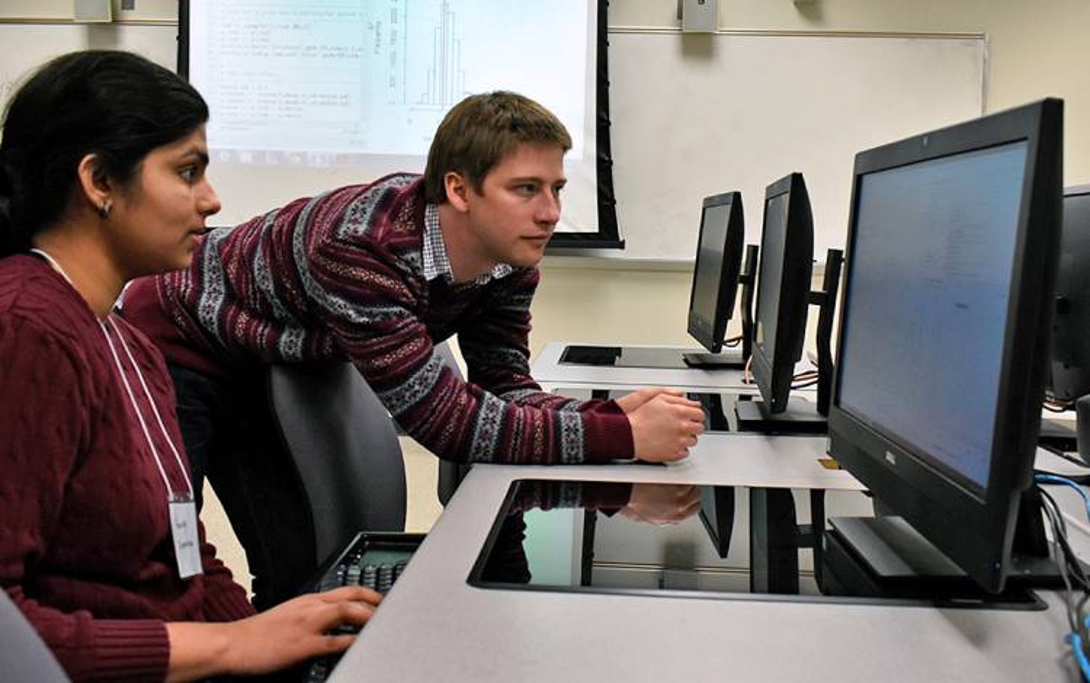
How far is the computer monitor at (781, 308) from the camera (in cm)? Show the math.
Opposite edges: (793, 172), (772, 413)
True size ~ 35.8 cm
Size in the image = sqrt((793 - 772)**2 + (413 - 172)**2) = 242 px
Focal length ~ 940 px
Distance = focal length * true size / size in the image = 940 * 35.8 / 242 = 139.1 cm
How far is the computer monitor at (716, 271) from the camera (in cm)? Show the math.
Opposite edges: (729, 191), (709, 351)
True size ~ 37.9 cm
Size in the image = sqrt((729 - 709)**2 + (351 - 191)**2) = 161 px
Distance = focal length * true size / size in the image = 940 * 37.9 / 161 = 221.3 cm
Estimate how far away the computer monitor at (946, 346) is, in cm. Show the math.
Opposite edges: (1045, 98), (995, 593)
True size ~ 39.7 cm
Size in the image = sqrt((1045 - 995)**2 + (593 - 98)**2) = 498 px
Distance = focal length * true size / size in the image = 940 * 39.7 / 498 = 74.9 cm
